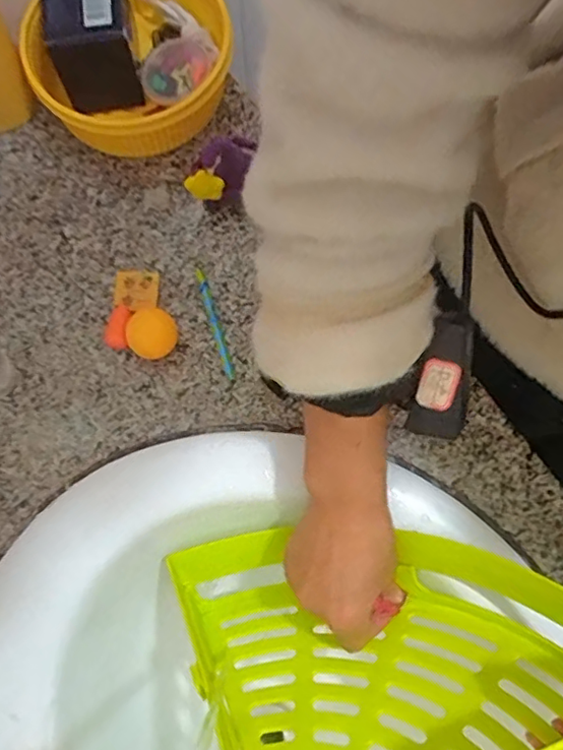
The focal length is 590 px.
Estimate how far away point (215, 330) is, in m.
0.47
